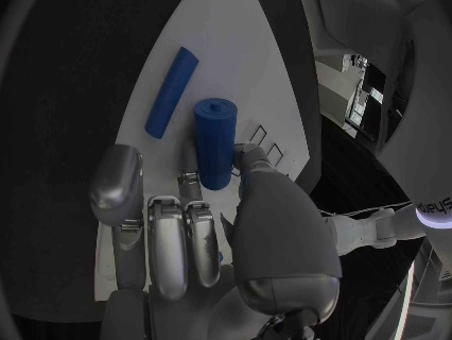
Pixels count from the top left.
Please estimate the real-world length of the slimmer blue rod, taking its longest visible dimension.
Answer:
~5.0 cm
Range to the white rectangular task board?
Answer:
~8.2 cm
